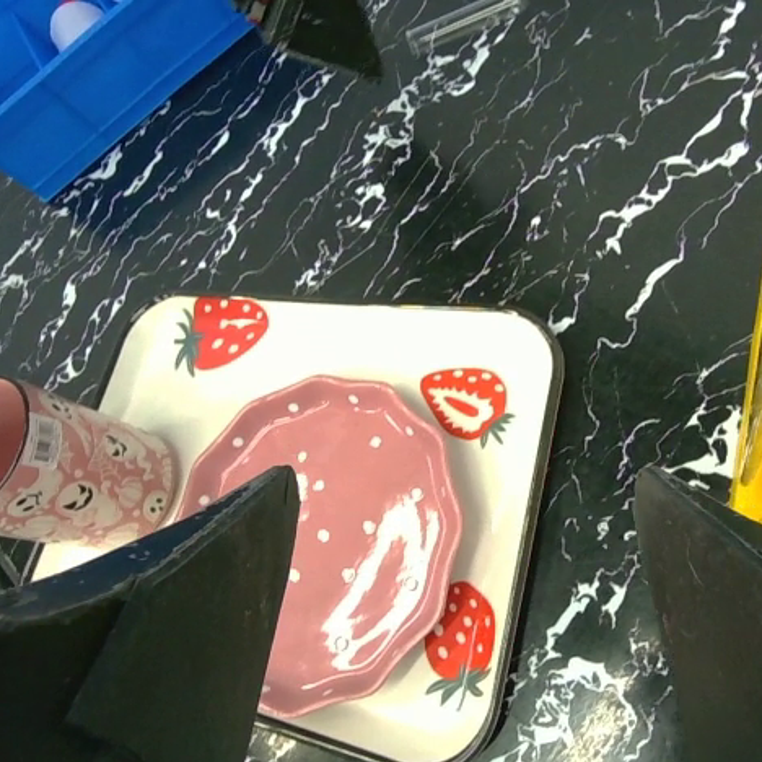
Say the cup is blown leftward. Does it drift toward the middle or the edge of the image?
the edge
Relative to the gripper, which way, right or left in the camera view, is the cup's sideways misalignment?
left
